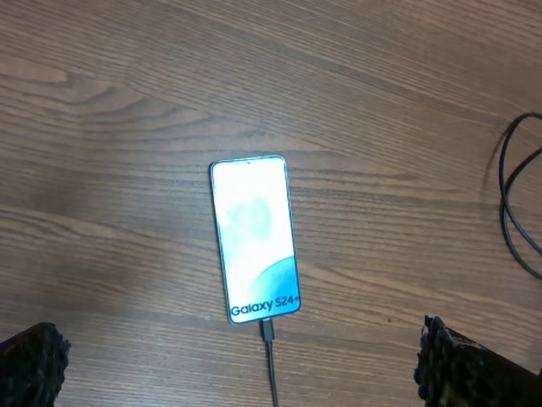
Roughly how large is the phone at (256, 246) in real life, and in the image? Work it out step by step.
True size ~ 15.6 cm
Edge pixels: (247, 157), (264, 318)
Size in the image = sqrt((264 - 247)**2 + (318 - 157)**2) = 162 px
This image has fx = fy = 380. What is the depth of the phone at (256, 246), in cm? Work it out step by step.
Distance = focal length * true size / size in the image = 380 * 15.6 / 162 = 36.6 cm
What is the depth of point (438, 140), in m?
0.434
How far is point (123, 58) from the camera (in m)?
0.337
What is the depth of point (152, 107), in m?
0.345
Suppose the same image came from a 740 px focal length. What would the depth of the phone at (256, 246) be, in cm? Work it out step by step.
Distance = focal length * true size / size in the image = 740 * 15.6 / 162 = 71.3 cm
